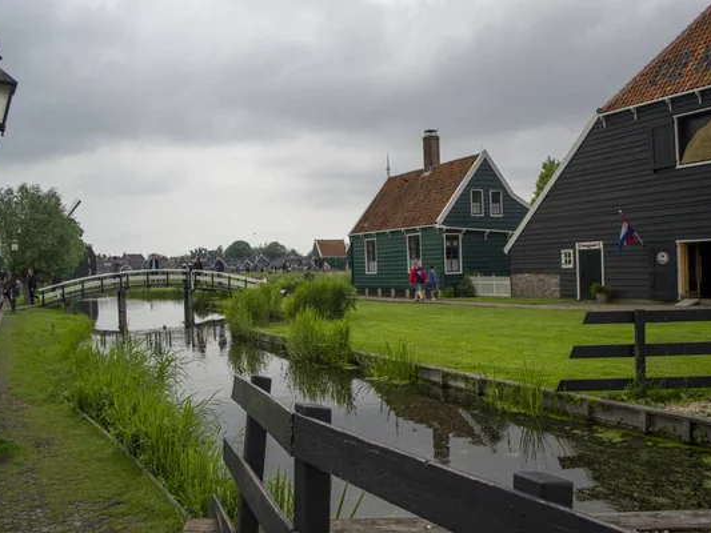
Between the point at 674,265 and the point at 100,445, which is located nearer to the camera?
the point at 100,445

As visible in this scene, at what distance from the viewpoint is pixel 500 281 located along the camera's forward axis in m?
26.8

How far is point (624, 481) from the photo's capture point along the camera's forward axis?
6.45 meters

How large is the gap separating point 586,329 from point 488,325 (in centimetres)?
283

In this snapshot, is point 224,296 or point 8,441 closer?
point 8,441

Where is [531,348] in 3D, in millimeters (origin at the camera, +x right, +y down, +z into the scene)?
(3488, 1624, 12717)

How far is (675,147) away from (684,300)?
4.37 meters

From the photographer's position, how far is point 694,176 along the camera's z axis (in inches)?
705

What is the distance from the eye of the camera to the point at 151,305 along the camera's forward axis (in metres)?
42.1

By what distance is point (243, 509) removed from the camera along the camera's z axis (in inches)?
132

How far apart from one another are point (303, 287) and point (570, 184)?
9.74 meters

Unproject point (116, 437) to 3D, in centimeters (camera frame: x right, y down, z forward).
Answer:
(-267, 192, 722)

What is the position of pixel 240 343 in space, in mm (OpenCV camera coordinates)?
(-3478, 2326, 19542)

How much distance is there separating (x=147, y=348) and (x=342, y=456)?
1026cm

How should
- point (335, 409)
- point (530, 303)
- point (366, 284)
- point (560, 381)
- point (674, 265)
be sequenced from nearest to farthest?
point (560, 381) → point (335, 409) → point (674, 265) → point (530, 303) → point (366, 284)

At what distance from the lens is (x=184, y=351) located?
18.0 meters

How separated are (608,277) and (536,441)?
14.3 meters

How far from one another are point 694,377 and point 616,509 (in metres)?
3.23

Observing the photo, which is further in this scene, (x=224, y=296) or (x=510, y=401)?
(x=224, y=296)

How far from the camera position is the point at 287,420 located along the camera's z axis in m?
2.54

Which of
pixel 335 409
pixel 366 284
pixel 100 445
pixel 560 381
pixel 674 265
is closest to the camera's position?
pixel 100 445

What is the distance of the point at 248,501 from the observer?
3.10 metres

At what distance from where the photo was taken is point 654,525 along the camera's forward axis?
14.3 ft
